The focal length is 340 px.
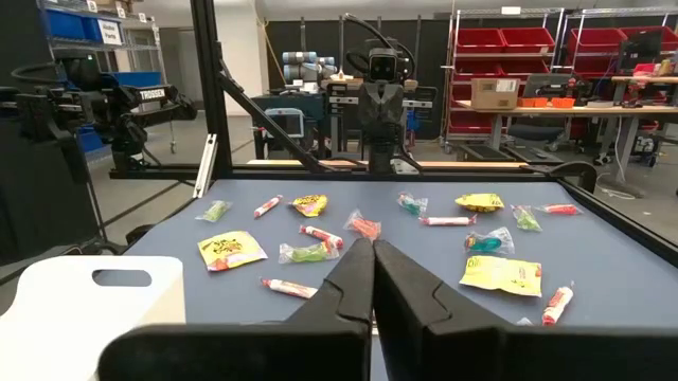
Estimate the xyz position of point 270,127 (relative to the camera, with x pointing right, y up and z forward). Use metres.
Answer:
(-0.154, 0.140, 0.745)

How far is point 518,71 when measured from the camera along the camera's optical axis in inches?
160.05

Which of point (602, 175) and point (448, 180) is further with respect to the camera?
point (602, 175)

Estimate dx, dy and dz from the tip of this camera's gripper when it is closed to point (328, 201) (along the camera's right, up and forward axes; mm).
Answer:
(-34, 1, 530)

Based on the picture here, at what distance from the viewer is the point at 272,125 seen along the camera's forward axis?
74.4cm

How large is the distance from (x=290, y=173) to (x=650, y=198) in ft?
11.309

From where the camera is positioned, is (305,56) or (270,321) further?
(305,56)

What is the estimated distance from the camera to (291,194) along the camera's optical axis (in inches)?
26.72

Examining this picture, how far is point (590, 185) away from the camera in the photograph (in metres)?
0.722

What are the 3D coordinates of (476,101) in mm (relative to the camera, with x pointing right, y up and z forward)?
(1108, 753, 2826)

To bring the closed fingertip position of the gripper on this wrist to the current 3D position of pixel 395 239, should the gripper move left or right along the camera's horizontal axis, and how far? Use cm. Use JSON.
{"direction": "right", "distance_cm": 6.7}

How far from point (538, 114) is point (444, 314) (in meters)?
3.190

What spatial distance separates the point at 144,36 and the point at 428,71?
3.670 metres

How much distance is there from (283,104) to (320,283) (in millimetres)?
2432

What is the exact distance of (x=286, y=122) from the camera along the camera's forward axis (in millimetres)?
2659

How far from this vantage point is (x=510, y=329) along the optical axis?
0.120ft

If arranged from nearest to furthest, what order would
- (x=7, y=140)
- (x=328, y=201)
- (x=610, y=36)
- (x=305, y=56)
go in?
(x=328, y=201)
(x=7, y=140)
(x=305, y=56)
(x=610, y=36)

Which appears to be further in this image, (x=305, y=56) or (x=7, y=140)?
(x=305, y=56)

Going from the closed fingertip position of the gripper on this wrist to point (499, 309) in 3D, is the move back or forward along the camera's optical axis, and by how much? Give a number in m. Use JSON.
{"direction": "forward", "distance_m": 0.243}

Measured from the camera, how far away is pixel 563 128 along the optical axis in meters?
3.528

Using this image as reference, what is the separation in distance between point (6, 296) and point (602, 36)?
18.628 ft

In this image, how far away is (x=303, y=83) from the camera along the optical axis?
267.9 cm

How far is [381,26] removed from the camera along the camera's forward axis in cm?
461.0

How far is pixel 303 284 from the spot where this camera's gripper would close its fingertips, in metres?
0.307

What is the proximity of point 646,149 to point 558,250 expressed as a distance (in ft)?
14.184

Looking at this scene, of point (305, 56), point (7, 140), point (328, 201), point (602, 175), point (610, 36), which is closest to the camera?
point (328, 201)

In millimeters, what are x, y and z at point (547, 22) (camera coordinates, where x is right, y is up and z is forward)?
(2474, 2045, 4102)
